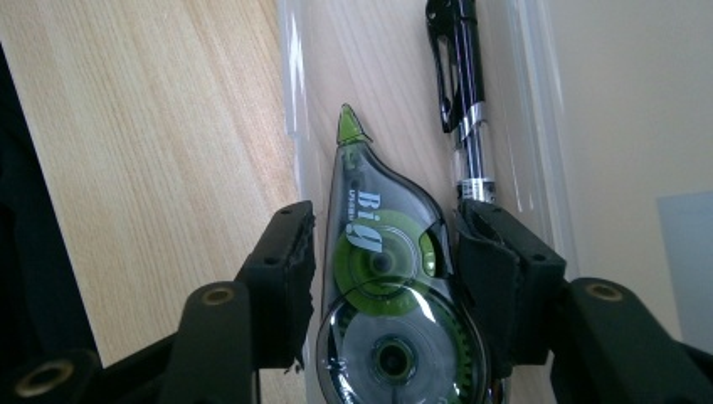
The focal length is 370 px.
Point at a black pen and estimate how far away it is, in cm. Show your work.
Position in the image: (451, 21)
Opposite edges: (440, 103), (482, 98)
Size in pixels = √((482 − 440)² + (103 − 98)²) = 42 px
True size ≈ 1.3 cm
Distance = focal length × true size ÷ size in pixels = 370 × 1.3 ÷ 42 = 11.5 cm
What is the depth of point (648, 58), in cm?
11.6
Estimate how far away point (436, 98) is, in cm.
12.5
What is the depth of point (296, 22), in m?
0.135
